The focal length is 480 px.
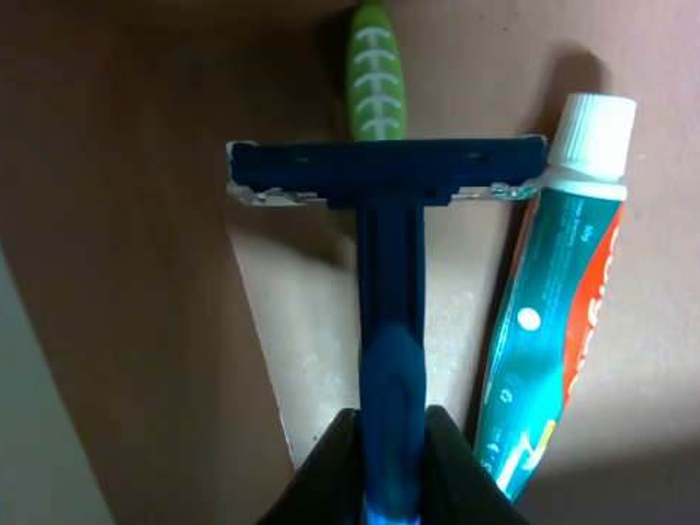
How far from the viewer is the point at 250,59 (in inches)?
4.47

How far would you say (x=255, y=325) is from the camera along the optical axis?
0.13m

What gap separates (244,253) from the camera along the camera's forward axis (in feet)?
0.42

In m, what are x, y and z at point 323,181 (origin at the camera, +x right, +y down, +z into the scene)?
(-0.005, -0.015, 0.087)

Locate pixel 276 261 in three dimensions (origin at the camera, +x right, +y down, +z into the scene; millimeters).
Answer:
(-19, 0, 128)

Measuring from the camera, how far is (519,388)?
123 millimetres

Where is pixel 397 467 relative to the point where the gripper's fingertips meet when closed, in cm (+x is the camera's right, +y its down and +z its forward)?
(0.3, 0.2, -1.3)

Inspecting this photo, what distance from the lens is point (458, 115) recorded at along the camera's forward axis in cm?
11.8

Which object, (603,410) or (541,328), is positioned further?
(603,410)

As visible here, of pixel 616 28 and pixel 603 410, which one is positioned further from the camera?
pixel 603 410

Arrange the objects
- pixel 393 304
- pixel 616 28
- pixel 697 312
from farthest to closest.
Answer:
pixel 697 312
pixel 616 28
pixel 393 304

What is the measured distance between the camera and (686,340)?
0.14 m

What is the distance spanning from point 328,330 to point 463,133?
0.212 ft

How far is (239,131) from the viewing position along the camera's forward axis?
0.12 m

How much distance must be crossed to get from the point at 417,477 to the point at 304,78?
0.301ft

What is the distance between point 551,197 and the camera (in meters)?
0.11

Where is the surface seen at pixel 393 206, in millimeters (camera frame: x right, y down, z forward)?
(8, -10, 86)

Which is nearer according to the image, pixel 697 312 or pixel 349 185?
pixel 349 185

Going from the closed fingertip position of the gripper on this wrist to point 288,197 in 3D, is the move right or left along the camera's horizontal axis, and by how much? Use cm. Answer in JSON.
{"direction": "left", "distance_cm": 1.7}

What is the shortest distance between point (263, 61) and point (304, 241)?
45 millimetres

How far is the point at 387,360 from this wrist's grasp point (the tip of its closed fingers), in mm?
21

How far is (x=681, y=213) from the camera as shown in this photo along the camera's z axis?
0.13m

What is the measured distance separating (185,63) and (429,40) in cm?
5.8

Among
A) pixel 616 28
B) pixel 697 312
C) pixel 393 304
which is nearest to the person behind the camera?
pixel 393 304

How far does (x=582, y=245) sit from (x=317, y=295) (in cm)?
7.0

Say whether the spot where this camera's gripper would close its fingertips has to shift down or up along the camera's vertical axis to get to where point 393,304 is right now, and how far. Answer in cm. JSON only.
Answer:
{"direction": "up", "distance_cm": 2.6}

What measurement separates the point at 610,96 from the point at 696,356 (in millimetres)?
92
